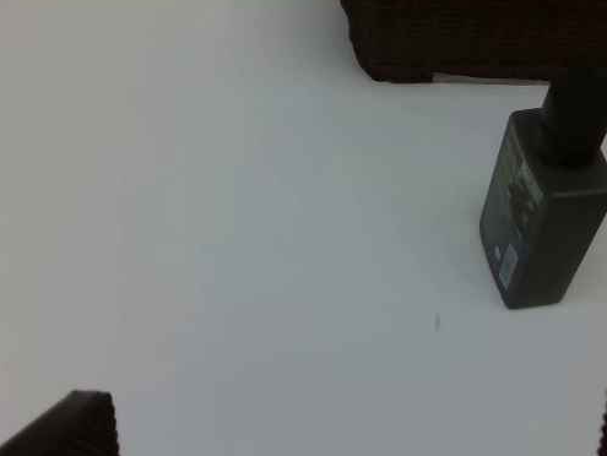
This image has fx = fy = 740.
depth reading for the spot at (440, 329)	16.7 inches.
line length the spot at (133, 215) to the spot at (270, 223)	3.4 inches.
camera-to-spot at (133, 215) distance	18.9 inches.
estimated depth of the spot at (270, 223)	18.7 inches.
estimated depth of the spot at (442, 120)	21.0 inches.
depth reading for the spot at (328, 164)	19.9 inches.
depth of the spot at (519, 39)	19.6 inches.
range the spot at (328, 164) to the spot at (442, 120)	3.7 inches.
